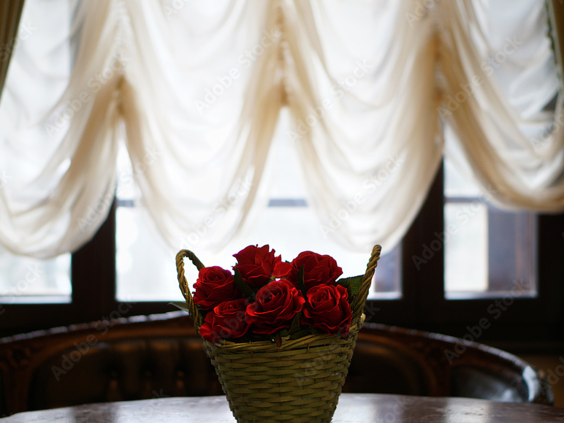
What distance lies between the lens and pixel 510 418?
1180 millimetres

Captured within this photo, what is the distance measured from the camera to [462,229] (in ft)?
7.49

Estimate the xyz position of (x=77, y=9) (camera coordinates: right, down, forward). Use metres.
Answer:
(-0.71, -0.70, 2.06)

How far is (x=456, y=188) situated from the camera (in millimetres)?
2282

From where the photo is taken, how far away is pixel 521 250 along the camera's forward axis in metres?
2.31

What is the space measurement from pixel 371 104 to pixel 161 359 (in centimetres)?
111

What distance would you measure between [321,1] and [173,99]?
614 millimetres

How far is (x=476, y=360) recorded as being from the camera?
1725 mm

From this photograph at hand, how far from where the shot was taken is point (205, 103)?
207cm

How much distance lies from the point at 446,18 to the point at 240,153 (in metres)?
0.87

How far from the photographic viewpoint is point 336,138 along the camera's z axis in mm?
2064

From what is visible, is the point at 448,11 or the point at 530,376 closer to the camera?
the point at 530,376

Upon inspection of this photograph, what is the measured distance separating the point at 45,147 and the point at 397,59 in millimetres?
1261

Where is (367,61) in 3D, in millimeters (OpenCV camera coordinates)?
(301, -528, 2095)

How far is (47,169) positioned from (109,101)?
32cm

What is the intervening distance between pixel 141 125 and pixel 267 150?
44 cm

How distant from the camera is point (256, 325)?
948 mm

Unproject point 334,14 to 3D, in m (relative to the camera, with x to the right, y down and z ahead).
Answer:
(0.18, -0.69, 2.10)

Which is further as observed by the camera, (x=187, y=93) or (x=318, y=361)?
(x=187, y=93)

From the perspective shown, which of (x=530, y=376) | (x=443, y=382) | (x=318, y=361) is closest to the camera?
(x=318, y=361)

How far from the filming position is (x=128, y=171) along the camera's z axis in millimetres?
2144

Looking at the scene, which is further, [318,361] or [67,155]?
[67,155]

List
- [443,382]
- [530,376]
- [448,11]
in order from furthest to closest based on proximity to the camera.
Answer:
1. [448,11]
2. [443,382]
3. [530,376]
